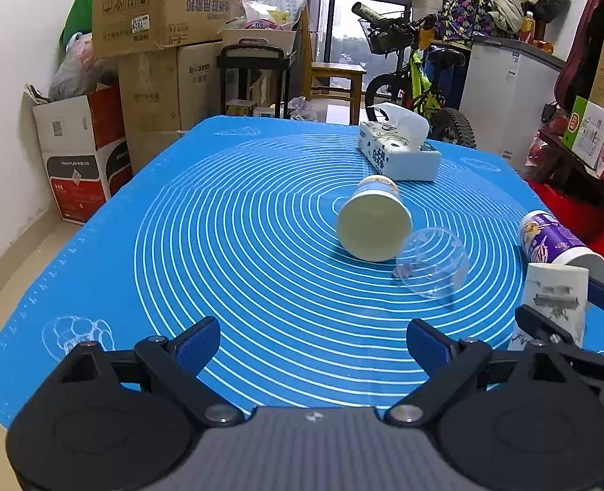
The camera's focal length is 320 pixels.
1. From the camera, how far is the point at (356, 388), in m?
Approximately 0.196 m.
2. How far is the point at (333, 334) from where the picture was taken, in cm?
23.3 cm or so.
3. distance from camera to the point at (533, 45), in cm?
96.5 cm or so.
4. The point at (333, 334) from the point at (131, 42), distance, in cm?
83.3 cm or so.
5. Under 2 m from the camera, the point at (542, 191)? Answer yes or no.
Yes.
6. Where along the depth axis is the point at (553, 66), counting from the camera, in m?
About 0.889 m.
